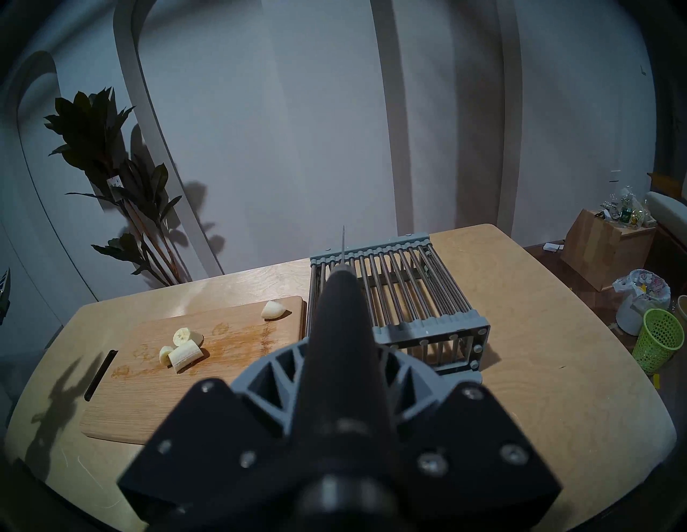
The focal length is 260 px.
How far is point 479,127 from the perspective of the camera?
150.5 centimetres

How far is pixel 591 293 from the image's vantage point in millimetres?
1263

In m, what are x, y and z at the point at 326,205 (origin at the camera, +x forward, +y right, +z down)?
(1.543, -0.079, -0.363)

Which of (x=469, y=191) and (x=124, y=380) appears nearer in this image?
(x=124, y=380)

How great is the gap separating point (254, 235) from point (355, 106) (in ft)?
3.441

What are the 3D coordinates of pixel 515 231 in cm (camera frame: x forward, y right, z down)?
(168.1, 119.7, -24.1)

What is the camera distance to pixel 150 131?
1302mm

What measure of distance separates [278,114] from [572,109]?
5.813 feet

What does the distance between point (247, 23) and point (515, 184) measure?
5.951ft

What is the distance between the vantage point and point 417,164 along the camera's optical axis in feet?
5.312

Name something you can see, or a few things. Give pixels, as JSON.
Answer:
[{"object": "green basket", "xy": [658, 341]}]

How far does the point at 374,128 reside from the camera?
1.328 m

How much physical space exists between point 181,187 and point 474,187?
1939mm

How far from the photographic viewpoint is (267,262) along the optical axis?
1.924 metres

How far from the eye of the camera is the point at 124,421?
0.316 m

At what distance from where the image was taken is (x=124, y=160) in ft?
4.141

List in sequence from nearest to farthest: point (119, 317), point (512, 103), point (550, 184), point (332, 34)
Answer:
1. point (119, 317)
2. point (332, 34)
3. point (512, 103)
4. point (550, 184)

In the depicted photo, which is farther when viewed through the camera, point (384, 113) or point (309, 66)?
point (384, 113)
